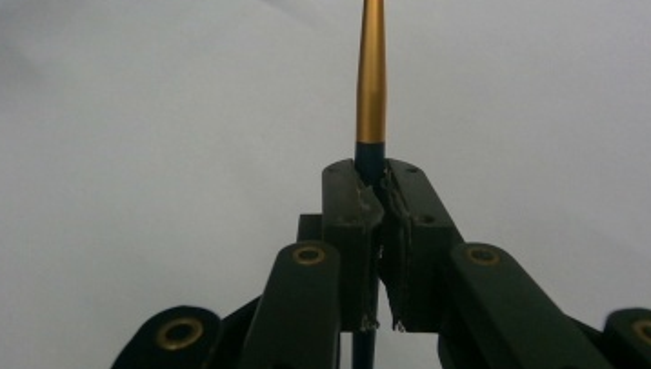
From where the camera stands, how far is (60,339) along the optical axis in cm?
20.6

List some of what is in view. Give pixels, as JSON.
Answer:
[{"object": "pen", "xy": [370, 68]}]

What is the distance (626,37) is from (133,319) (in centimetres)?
30.6

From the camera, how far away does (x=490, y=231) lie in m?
0.19

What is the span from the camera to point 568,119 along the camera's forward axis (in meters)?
0.20

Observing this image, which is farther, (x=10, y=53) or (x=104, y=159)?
(x=10, y=53)

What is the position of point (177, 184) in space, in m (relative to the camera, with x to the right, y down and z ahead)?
(-0.086, 0.000, 0.230)

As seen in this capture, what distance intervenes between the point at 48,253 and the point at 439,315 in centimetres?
23.5

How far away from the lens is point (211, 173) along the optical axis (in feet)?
0.75

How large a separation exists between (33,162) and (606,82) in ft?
1.13

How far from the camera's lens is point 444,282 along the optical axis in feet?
0.24

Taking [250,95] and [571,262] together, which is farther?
[250,95]

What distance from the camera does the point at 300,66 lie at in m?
0.25

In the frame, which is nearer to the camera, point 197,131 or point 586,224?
point 586,224

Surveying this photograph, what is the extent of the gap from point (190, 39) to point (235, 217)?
142 mm

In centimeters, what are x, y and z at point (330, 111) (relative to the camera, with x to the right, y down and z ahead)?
(0.3, -4.3, 23.1)

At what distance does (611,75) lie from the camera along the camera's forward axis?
0.680ft

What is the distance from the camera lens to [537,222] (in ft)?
0.61
